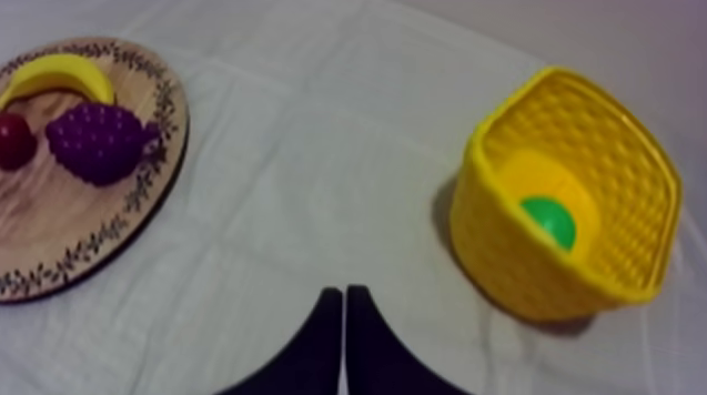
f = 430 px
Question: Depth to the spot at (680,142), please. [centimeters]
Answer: 52.0 centimeters

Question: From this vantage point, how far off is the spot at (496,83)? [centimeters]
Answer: 47.3 centimeters

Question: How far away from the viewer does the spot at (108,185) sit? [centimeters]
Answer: 30.4 centimeters

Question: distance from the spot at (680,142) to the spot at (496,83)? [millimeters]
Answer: 342 millimeters

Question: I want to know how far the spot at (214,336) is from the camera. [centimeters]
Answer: 27.1 centimeters

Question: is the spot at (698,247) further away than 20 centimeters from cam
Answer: yep

